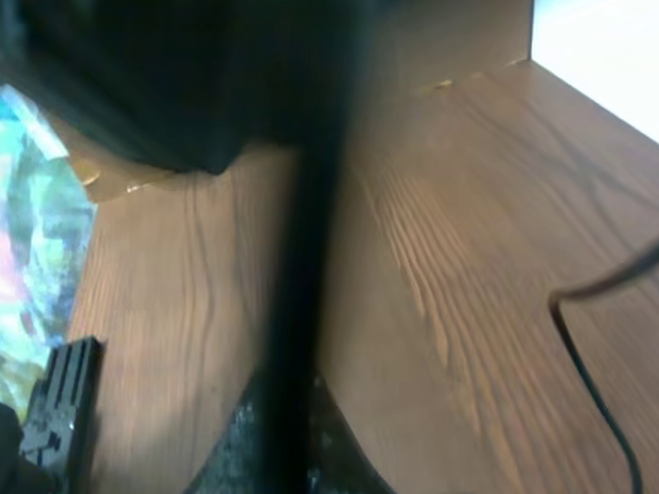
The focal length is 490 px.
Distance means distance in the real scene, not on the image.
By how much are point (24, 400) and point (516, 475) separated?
125.3 cm

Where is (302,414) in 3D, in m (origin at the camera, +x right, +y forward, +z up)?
(-0.005, 0.078, -0.027)

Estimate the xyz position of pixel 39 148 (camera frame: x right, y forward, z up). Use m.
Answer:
(-0.507, 0.791, 0.173)

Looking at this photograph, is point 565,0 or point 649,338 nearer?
point 649,338

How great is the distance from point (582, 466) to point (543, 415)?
0.149 feet

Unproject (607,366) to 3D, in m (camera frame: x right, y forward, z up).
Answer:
(0.239, 0.450, -0.104)

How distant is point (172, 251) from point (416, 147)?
1.310ft

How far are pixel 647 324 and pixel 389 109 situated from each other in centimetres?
52.0

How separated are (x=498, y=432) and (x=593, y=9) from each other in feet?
1.89

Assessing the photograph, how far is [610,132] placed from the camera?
0.67 metres

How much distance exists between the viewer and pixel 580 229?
566 mm

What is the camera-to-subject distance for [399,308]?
1.780ft

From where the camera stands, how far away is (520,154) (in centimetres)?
68.2

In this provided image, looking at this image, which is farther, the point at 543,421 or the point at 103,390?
the point at 103,390

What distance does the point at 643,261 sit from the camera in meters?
0.52

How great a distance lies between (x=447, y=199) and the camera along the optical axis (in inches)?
25.65

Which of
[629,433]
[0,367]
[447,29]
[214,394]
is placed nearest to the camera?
[629,433]

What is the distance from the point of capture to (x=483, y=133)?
73.6 centimetres

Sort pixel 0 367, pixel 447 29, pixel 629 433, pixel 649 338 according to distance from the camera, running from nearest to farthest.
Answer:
pixel 629 433
pixel 649 338
pixel 447 29
pixel 0 367

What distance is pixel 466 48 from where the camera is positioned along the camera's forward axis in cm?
84.1

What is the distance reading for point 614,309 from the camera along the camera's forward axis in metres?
0.49

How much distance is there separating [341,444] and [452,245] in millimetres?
540

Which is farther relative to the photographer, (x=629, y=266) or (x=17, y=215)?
(x=17, y=215)
